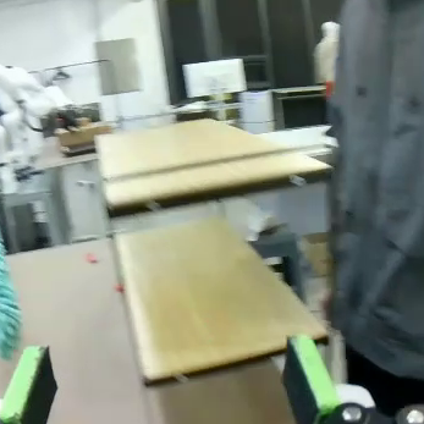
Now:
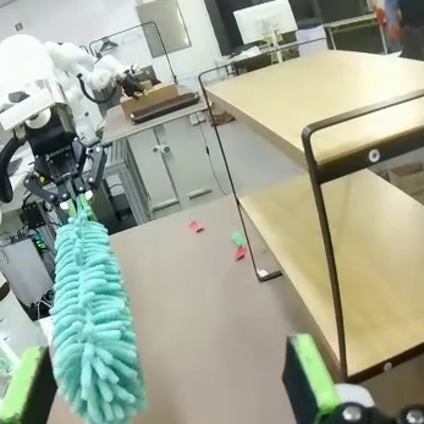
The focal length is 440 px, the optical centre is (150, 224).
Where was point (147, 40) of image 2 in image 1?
[99, 77]
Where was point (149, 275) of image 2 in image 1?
[39, 294]
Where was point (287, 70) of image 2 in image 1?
[168, 134]
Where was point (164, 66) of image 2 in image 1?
[111, 105]
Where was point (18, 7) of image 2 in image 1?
out of view
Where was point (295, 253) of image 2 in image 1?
[143, 285]
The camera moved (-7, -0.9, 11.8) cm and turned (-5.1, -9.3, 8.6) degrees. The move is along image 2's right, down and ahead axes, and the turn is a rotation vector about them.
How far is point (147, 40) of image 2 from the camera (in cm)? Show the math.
Match in image 1: (99, 77)
Lens distortion: too large to triangulate
Depth by eye ≈ 564.2 cm
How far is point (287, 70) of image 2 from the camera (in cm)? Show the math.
Match in image 1: (168, 134)
Lens distortion: too large to triangulate
Depth by eye ≈ 53.5 cm
